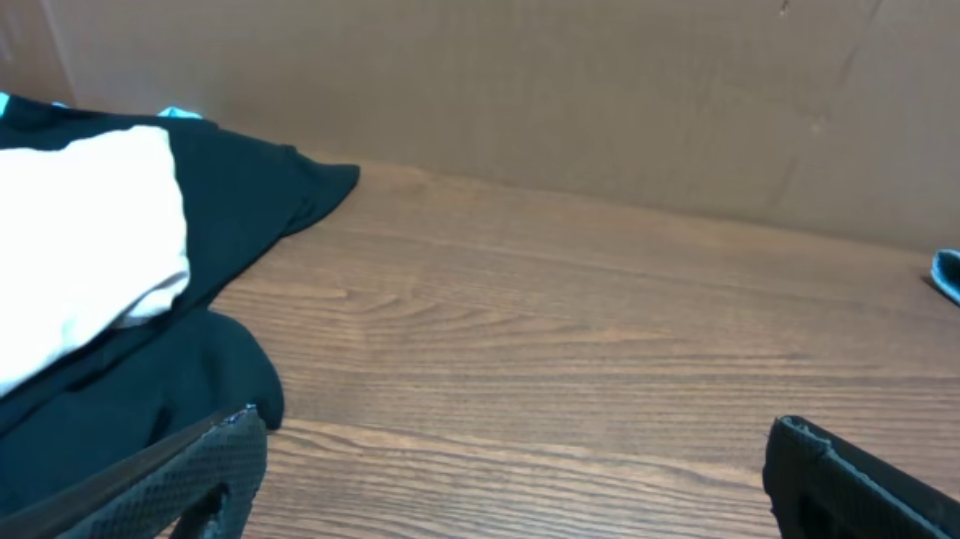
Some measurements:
the pale beige garment seen at (x=81, y=248) left/right from fingers (meters; positive means right) = -0.264
forward fingertip travel left to the pale beige garment seen at (x=81, y=248) (meters) = 0.210
